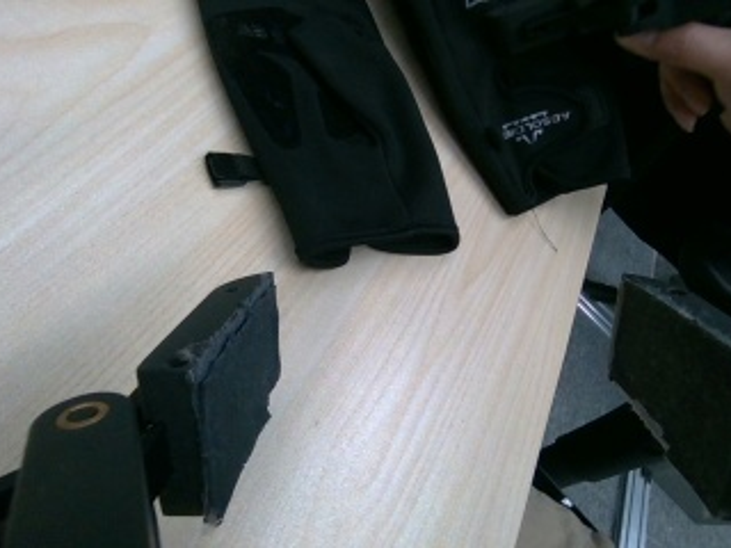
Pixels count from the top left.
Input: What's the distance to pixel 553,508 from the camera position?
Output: About 13.1 inches.
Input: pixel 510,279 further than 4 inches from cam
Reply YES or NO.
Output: YES.
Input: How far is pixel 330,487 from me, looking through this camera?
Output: About 6.4 inches.
